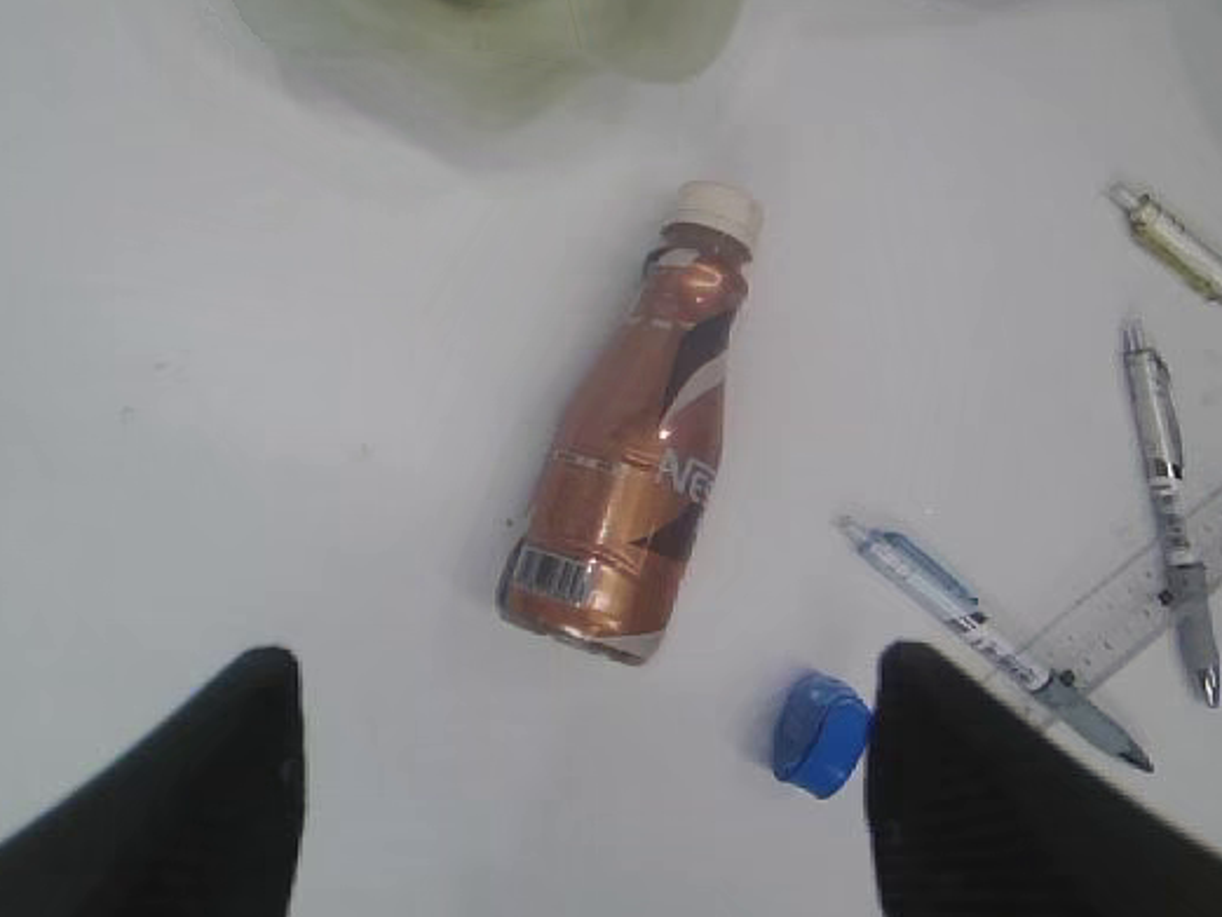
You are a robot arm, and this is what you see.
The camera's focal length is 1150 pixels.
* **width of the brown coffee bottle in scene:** 52 mm.
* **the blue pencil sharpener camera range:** 388 mm.
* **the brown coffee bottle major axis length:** 162 mm.
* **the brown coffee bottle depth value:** 364 mm.
